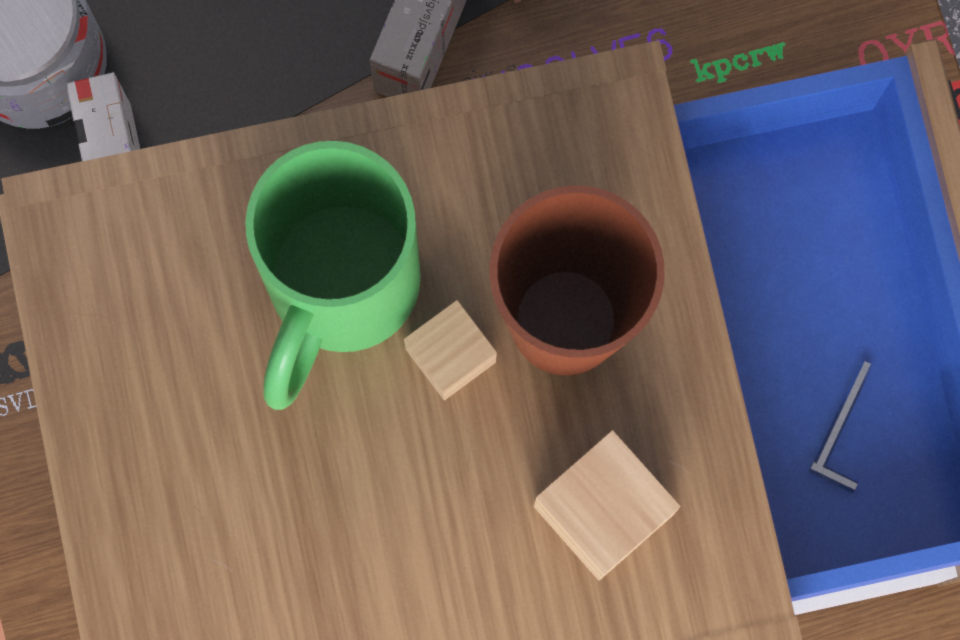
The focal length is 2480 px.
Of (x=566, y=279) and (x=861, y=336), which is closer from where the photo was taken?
(x=566, y=279)

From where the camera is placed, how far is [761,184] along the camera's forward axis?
1160 millimetres

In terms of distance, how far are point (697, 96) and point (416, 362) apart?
1.532 ft

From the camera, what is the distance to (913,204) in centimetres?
112.4

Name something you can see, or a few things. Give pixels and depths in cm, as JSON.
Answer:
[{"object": "cube", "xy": [605, 505], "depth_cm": 100.4}, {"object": "mug", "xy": [331, 251], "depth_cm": 105.9}]

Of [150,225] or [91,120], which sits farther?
[91,120]

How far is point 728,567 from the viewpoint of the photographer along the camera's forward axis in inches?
41.01

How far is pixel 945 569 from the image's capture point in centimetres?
134.3

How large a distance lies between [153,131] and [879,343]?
50.2cm

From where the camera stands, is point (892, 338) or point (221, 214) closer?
point (221, 214)

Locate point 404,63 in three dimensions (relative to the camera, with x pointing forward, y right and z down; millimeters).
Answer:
(1394, -42, -144)

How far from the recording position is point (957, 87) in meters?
1.467

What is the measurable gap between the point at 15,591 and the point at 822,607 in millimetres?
455

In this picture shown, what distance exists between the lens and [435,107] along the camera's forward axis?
1074 millimetres

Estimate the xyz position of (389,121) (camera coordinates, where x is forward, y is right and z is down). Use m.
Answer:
(1.073, -0.039, -0.086)

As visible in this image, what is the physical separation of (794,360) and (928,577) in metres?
0.251

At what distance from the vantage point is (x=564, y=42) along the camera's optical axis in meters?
1.470

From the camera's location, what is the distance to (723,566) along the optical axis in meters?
1.042
